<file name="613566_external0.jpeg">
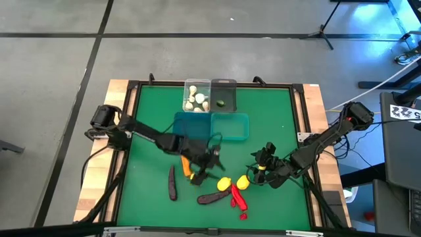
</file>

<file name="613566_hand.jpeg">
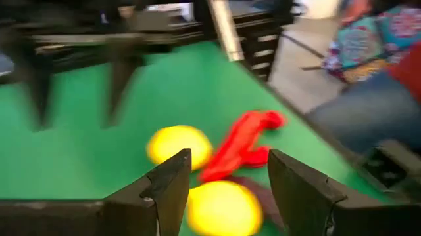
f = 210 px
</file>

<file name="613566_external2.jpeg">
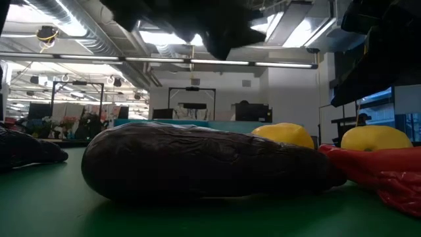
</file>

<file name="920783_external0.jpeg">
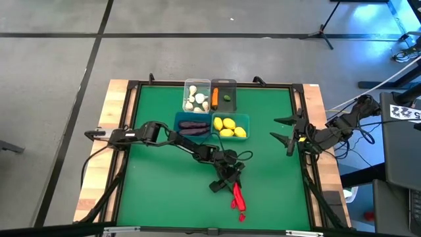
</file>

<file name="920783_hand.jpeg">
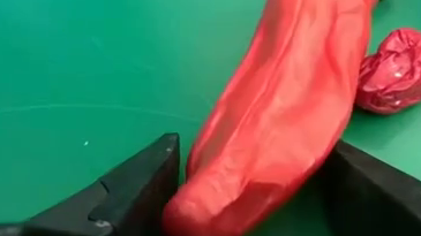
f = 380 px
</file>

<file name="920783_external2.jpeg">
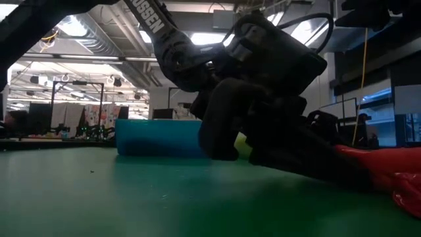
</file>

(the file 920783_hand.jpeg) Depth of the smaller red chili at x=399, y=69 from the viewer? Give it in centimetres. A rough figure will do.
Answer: Roughly 12 cm.
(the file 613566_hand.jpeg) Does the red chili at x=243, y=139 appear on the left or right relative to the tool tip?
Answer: Right.
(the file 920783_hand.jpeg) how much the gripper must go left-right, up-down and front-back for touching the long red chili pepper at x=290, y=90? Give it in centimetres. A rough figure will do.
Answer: Right: 1 cm; up: 2 cm; back: 1 cm.
